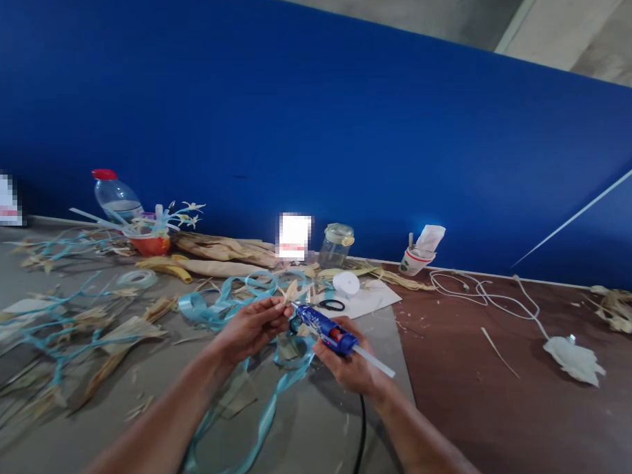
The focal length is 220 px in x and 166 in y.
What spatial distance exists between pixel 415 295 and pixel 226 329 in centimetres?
41.7

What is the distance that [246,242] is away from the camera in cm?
57.6

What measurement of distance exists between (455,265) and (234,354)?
616 mm

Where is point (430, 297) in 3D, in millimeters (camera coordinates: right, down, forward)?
(284, 200, 514)

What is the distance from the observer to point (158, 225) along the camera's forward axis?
48.6 centimetres

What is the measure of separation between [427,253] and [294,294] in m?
0.359

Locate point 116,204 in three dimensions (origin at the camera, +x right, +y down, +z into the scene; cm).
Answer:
(-41.5, -9.2, 51.6)

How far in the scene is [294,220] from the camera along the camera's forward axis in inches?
20.91

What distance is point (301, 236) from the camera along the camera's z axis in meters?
0.540

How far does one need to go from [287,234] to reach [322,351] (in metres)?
0.340

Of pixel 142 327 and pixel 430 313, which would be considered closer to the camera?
pixel 142 327

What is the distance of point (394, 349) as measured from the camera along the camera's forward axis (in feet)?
1.277

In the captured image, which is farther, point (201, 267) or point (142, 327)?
point (201, 267)

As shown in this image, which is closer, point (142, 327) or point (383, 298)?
point (142, 327)

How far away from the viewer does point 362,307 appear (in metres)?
0.468

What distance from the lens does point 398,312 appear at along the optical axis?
465mm

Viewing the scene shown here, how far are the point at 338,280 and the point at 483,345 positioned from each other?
339 millimetres

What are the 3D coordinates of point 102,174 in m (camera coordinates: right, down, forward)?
(-0.419, -0.165, 0.487)

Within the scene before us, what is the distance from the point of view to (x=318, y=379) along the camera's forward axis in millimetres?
340

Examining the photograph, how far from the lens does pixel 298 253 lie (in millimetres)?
551

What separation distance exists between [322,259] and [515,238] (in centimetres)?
52.3
